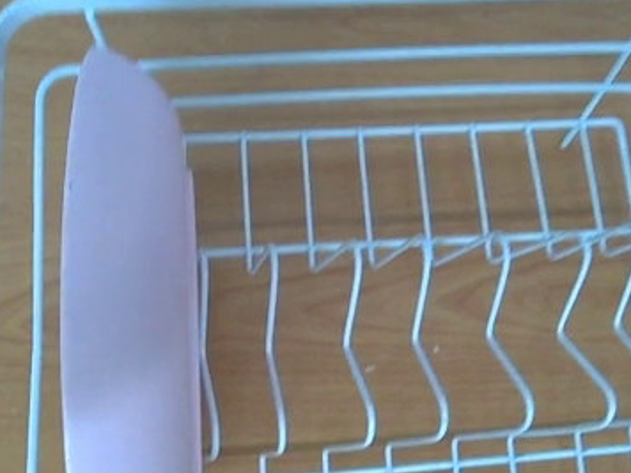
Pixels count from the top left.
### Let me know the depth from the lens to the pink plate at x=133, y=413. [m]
0.157 m

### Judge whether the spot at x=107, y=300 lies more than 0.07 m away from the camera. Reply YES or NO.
YES

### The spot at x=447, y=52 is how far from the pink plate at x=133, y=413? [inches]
12.3 in

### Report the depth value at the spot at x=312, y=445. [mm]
334 mm

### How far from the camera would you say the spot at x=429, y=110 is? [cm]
39.6 cm

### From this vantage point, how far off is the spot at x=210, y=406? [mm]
336 mm

